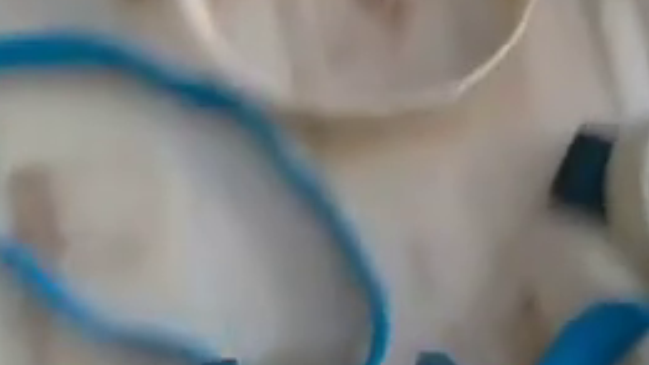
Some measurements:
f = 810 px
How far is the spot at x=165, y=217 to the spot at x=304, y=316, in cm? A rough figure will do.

4 centimeters.

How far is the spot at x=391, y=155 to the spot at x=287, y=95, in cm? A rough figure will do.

3 centimeters.

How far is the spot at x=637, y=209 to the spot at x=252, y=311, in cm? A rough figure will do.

10 centimeters.

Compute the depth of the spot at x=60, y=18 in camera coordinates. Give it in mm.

226 millimeters.

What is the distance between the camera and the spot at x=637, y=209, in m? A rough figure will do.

0.19 meters.

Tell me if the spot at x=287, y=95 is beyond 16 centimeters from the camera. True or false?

True.

